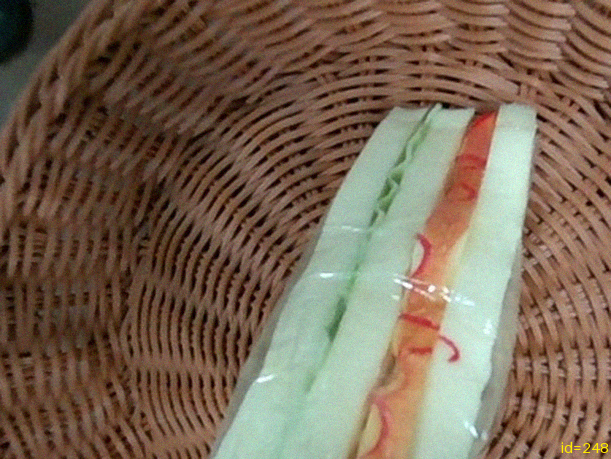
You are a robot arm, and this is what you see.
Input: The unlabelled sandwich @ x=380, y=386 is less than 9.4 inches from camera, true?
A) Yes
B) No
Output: A
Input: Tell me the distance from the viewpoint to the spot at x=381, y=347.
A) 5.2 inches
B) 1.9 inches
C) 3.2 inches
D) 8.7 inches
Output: A
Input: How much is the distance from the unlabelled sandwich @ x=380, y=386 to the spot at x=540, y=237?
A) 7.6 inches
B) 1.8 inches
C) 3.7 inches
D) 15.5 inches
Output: C
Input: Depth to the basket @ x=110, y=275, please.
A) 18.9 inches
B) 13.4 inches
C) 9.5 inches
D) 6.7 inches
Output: C
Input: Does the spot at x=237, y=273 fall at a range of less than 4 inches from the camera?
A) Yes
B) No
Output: B
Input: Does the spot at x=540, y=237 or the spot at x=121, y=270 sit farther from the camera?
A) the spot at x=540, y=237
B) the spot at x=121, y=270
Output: B
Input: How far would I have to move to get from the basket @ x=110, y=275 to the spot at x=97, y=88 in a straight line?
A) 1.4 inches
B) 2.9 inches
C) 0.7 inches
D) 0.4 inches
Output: B
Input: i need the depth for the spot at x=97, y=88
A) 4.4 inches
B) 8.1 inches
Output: B
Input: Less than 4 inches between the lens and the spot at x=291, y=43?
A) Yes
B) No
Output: B
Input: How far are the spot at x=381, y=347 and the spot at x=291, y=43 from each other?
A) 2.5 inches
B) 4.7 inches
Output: B
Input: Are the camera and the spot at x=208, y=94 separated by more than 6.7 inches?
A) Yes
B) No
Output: A
